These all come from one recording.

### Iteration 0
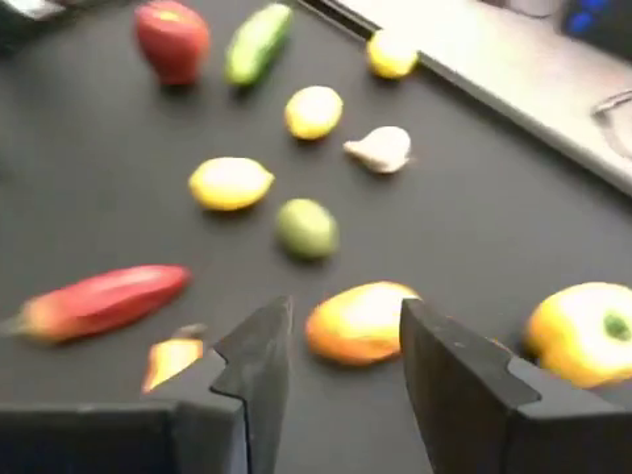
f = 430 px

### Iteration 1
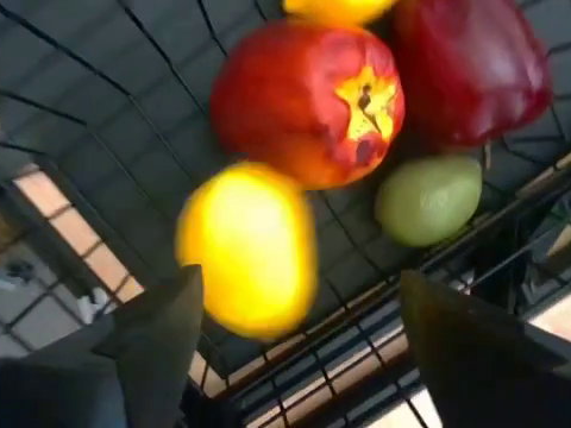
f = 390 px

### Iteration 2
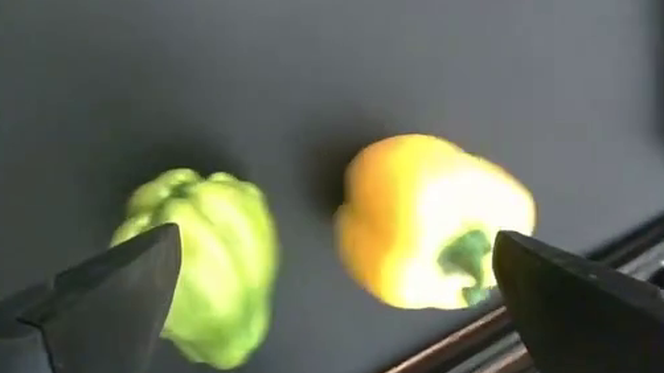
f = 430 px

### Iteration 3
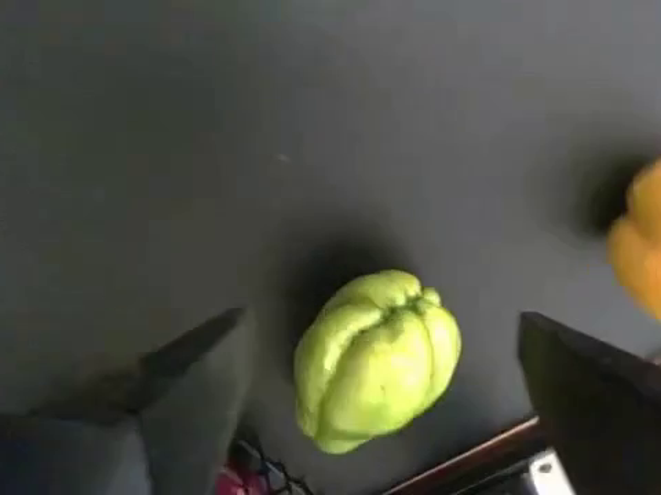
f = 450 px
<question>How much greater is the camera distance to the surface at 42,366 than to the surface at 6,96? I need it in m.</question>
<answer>0.058 meters.</answer>
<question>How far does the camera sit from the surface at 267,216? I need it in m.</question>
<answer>The depth is 0.189 meters.</answer>
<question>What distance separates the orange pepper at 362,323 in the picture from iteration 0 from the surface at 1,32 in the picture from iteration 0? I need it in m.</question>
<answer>About 0.573 meters, straight-line.</answer>
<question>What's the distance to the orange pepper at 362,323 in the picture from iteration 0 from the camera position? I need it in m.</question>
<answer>That's 0.322 meters.</answer>
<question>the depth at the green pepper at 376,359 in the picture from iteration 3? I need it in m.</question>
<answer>I'd say 0.143 meters.</answer>
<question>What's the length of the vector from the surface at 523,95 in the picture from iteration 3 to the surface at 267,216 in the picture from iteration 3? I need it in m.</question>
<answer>Close to 0.117 meters.</answer>
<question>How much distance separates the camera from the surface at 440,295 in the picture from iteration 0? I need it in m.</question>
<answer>About 0.407 meters from the camera.</answer>
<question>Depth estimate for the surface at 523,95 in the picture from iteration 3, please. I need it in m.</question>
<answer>I'd estimate 0.179 meters.</answer>
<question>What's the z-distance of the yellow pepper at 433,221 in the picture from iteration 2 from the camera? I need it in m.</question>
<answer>0.177 meters, roughly.</answer>
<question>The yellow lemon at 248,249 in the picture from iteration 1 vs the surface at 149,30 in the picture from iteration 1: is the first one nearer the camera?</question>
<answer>yes</answer>
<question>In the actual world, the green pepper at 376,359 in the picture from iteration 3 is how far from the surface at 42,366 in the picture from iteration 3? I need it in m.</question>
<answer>About 0.163 meters apart.</answer>
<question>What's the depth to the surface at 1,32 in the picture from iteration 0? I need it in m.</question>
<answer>Estimated at 0.525 meters.</answer>
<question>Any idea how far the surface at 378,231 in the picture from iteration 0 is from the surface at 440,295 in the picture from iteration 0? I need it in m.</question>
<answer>The distance is about 0.088 meters.</answer>
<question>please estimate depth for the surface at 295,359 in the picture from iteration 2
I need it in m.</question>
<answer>Close to 0.267 meters.</answer>
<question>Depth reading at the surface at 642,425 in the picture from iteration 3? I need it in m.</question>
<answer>0.065 meters or so.</answer>
